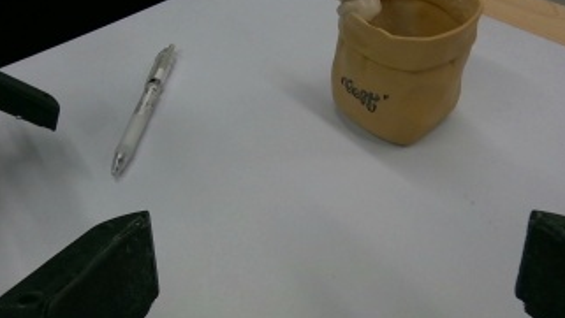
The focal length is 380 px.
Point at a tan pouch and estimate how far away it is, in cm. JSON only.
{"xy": [403, 62], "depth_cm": 20.2}
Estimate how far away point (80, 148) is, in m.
0.280
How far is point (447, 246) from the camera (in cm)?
20.5
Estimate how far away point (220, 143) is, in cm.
26.9
